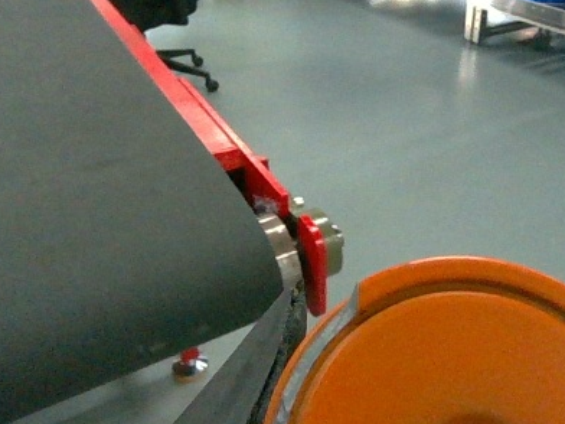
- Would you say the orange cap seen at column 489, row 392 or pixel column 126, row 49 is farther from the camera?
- I think pixel column 126, row 49.
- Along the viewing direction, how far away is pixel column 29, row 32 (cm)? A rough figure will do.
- Its depth is about 98 cm.
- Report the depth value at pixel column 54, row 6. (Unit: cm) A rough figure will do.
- I'd say 111 cm.
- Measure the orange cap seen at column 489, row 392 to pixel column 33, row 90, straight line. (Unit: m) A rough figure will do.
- It comes to 0.82 m.
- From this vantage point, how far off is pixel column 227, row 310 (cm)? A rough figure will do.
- The camera is 49 cm from pixel column 227, row 310.
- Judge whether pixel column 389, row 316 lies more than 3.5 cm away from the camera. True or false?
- true
